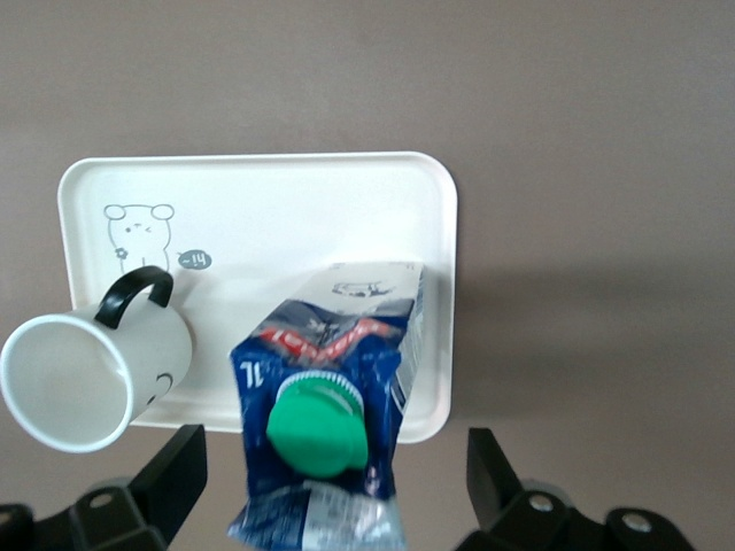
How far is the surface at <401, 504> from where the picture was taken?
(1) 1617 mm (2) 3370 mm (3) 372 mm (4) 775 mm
(3) 372 mm
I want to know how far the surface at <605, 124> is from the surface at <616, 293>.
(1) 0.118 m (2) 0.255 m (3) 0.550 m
(1) 0.118 m
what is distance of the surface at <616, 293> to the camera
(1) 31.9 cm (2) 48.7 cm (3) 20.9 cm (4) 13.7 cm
(1) 31.9 cm
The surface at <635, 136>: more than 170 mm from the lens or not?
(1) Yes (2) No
(1) Yes
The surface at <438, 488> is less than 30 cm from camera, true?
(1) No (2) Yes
(1) No
